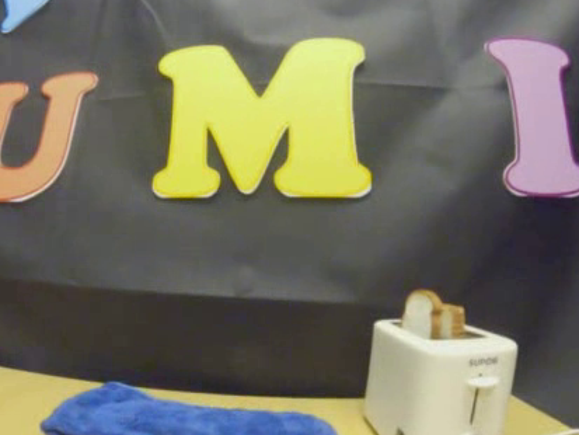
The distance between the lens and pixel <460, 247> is 65.2 cm.
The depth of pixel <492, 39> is 67.3 cm.
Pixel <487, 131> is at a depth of 65.8 cm.
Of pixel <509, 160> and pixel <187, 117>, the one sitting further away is pixel <187, 117>.
